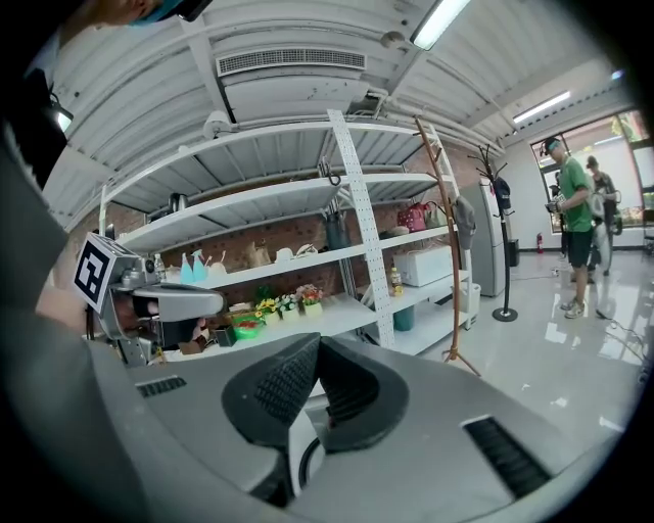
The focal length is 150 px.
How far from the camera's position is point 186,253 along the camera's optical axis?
1.25 metres

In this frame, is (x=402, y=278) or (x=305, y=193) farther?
(x=402, y=278)

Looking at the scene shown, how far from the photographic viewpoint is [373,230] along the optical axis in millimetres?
880

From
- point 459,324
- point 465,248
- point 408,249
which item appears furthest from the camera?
point 408,249

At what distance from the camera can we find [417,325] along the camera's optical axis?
4.151ft

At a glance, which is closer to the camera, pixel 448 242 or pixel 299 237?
pixel 299 237

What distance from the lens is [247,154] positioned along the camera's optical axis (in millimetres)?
942

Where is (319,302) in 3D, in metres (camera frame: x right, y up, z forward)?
(-0.026, -0.306, 1.101)

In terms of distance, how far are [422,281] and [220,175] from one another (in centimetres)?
185.3

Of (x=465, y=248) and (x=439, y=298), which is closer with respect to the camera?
(x=465, y=248)

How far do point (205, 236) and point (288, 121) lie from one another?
125.1 centimetres

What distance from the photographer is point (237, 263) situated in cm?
137.3

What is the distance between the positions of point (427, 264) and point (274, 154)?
57.42 inches

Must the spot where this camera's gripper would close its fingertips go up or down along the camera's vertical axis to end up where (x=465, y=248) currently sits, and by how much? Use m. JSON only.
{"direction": "up", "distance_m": 0.122}

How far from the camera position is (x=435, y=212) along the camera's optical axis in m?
1.06

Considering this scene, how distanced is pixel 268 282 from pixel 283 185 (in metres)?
0.94

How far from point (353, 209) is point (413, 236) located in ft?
2.37

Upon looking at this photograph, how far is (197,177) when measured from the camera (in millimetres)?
969

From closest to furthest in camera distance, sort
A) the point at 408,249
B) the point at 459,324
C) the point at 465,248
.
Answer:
1. the point at 465,248
2. the point at 459,324
3. the point at 408,249

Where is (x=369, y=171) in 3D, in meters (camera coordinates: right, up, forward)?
(0.519, 1.005, 1.549)

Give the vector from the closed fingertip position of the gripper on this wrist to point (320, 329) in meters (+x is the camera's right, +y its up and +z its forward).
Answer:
(-0.008, -0.351, 0.759)

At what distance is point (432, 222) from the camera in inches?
43.08

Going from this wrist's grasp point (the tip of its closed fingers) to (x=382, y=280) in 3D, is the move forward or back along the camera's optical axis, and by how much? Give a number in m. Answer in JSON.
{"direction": "forward", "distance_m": 0.791}

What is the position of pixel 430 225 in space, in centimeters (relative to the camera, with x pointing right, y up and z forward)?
(89.5, 29.7, 111.7)

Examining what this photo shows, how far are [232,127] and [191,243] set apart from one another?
44.27 inches

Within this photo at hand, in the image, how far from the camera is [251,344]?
0.80 meters

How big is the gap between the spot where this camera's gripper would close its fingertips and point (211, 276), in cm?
91.4
